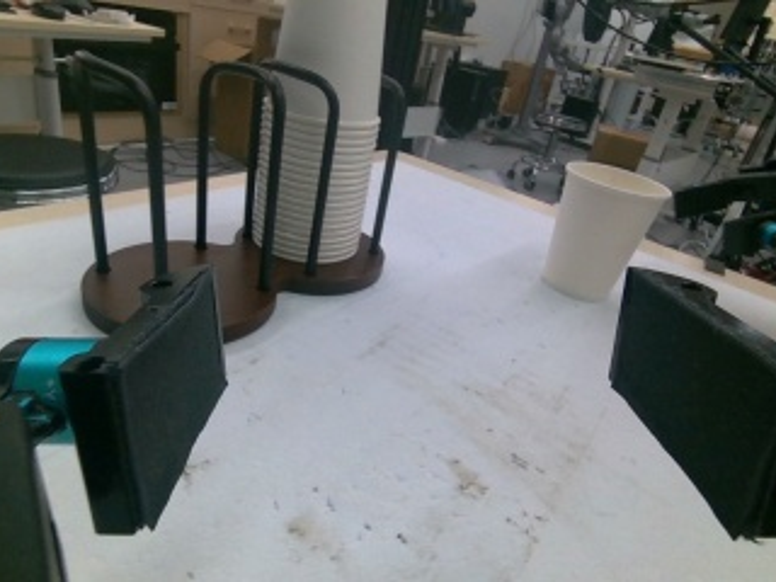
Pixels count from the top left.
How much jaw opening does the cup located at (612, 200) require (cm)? 6.0 cm
